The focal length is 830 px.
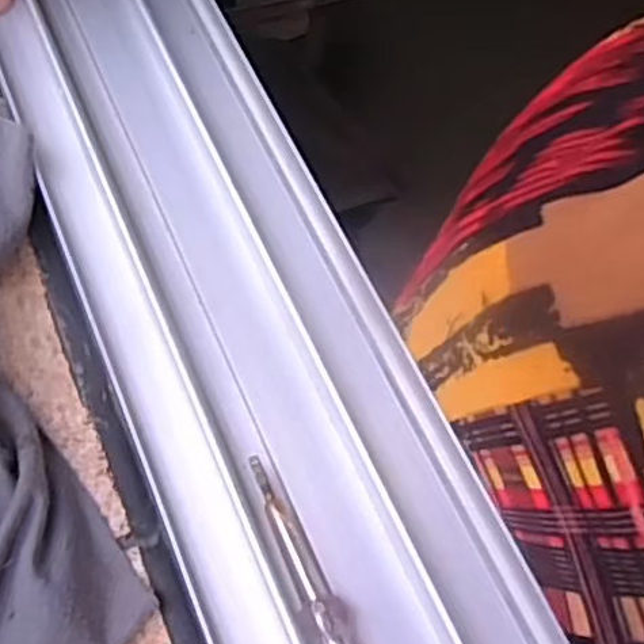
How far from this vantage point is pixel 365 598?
23.4cm

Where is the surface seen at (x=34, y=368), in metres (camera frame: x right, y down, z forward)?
(-0.098, 0.016, 0.274)

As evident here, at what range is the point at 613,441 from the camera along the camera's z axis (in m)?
0.177

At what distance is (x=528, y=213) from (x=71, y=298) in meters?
0.164

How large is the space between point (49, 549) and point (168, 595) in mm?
38

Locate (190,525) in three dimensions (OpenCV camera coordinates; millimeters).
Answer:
(-41, 63, 254)

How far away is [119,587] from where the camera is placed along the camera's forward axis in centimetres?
24.0

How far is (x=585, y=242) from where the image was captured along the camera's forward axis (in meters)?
0.177

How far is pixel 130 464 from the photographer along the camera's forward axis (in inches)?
10.28

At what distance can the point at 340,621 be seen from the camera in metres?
0.220

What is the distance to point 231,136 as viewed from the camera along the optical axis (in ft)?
1.032

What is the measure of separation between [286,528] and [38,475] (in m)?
0.075

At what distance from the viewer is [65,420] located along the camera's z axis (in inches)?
10.48

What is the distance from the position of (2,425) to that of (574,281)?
17.1 cm

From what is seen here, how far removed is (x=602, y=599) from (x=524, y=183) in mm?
93

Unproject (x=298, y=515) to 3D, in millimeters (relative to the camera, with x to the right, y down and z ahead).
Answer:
(-8, 57, 244)

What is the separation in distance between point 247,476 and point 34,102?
181 millimetres

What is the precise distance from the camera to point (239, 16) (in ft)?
3.261
